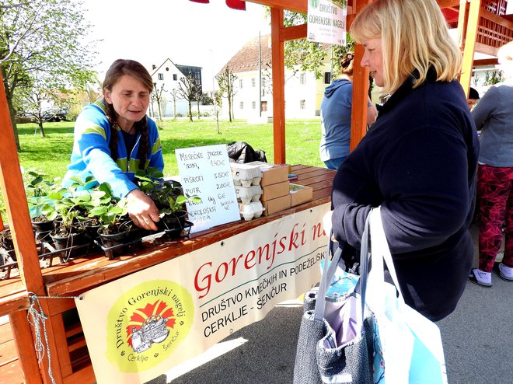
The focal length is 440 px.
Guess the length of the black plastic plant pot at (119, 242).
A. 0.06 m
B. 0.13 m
B
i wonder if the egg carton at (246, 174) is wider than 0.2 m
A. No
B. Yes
A
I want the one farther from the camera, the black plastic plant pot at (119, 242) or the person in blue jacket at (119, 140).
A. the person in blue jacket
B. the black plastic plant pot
A
